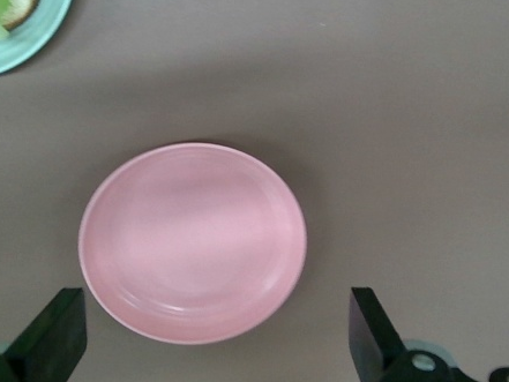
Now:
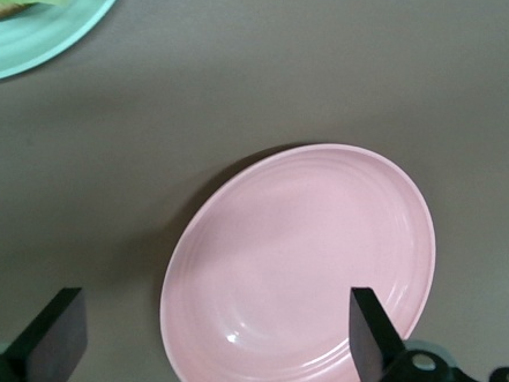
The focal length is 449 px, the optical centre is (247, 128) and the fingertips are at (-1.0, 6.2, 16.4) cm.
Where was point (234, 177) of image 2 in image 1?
[128, 161]
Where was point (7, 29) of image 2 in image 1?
out of view
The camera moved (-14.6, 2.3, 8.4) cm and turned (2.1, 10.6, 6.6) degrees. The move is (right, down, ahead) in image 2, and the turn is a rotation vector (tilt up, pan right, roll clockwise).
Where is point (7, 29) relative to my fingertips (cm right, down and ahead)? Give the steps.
In image 1: out of view, so can't triangulate
Depth ≈ 22.2 cm
Right of the camera ≈ -12.0 cm
Down from the camera ≈ -5.0 cm
From the fingertips = (right, down, depth) − fingertips = (-12.0, -5.0, 22.2) − (-1.0, 6.2, 16.4) = (-11.0, -11.2, 5.8) cm
Between the fingers? no
